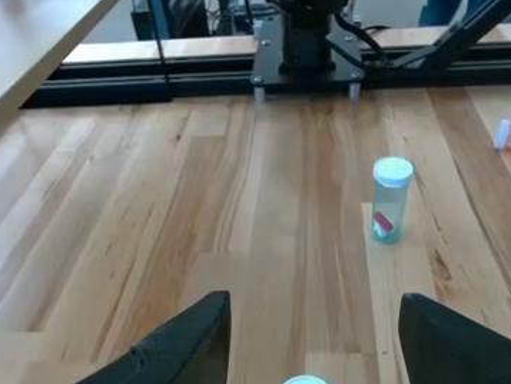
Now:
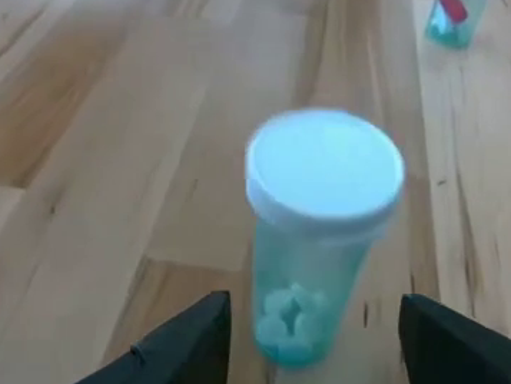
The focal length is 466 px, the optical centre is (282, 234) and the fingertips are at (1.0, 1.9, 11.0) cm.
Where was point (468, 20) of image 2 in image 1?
[394, 228]
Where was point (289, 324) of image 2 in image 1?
out of view
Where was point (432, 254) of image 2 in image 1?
out of view
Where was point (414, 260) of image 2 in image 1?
out of view
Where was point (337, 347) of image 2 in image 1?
out of view
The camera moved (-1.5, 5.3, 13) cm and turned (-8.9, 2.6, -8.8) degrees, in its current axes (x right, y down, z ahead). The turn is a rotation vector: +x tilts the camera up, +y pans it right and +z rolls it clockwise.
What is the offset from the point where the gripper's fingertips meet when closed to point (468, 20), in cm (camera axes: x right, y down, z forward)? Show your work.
Match in image 1: (394, 228)
Lens distortion: small
With the camera's turn undone = (394, 228) rotated by (8.9, -2.6, 8.8) degrees = (378, 171)
Parallax in y = 171 − 20 = 151 px
Pixels from centre = 171 − 234 = -63 px
Depth = (focal length × move down − pixels from centre × move ahead) / parallax = (466 × 5.3 − (-63) × 13) / 151 = (2469.8 − (-819)) / 151 = 3288.8 / 151 = 21.8 cm
Right of the camera = (x − centre x) × depth / focal length = (468 − 282) × 21.8 / 466 = 8.7 cm
Down from the camera = (y − centre y) × depth / focal length = (20 − 234) × 21.8 / 466 = -10.0 cm
From the fingertips = (right, down, depth) − fingertips = (8.7, -10.0, 21.8) − (1.0, 1.9, 11.0) = (7.7, -11.9, 10.8) cm
If I closed now, would that point be between the fingertips? no
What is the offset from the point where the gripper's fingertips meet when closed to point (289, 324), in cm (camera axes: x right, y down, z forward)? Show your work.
Match in image 1: out of view, so can't triangulate
Depth ≈ 10.2 cm
Right of the camera = (x − centre x) × depth / focal length = (289 − 282) × 10.2 / 466 = 0.2 cm
Down from the camera = (y − centre y) × depth / focal length = (324 − 234) × 10.2 / 466 = 2.0 cm
From the fingertips = (right, down, depth) − fingertips = (0.2, 2.0, 10.2) − (1.0, 1.9, 11.0) = (-0.8, 0.1, -0.8) cm
If I closed now, would that point be between the fingertips? yes
